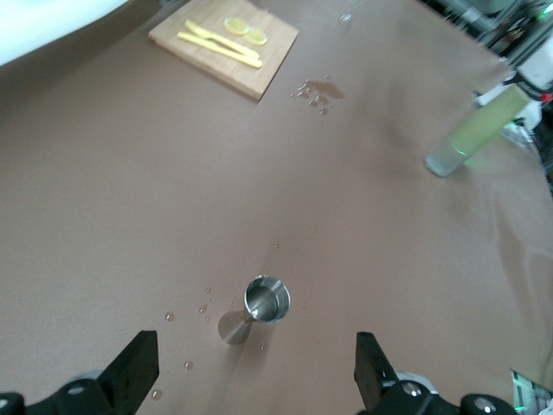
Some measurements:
In the gripper's forward direction, the gap from the tips to the jigger measures 7.5 inches.
